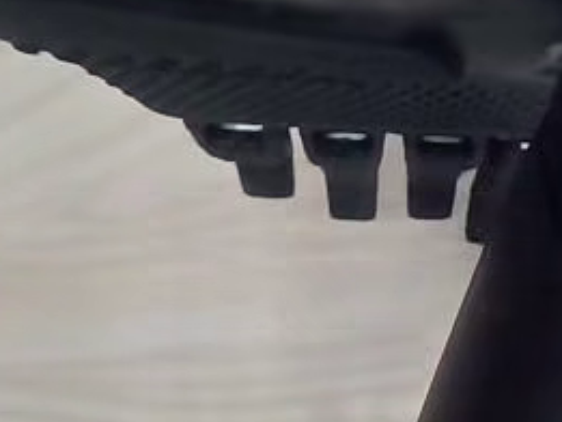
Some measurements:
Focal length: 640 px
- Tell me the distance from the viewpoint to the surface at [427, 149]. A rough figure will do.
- 11 cm
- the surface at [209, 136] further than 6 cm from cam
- yes
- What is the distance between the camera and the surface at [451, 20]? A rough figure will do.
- 5 cm
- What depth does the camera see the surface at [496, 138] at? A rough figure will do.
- 10 cm
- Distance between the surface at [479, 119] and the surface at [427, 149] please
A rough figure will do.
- 2 cm
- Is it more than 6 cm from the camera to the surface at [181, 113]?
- yes
